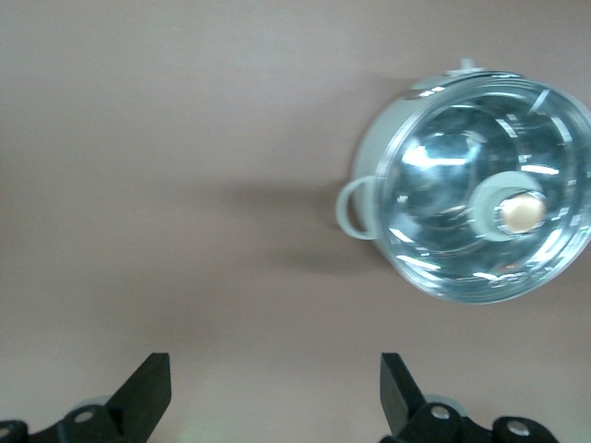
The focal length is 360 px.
Moving forward 0.1 meters along where it's aimed, does the hand stay short of the lid?
Yes
If I want the jaws centered on the lid vertically in the wrist view, how far up or down do I go (m)?
Up by 0.077 meters
Is the lid on the gripper's right or left side?
Right
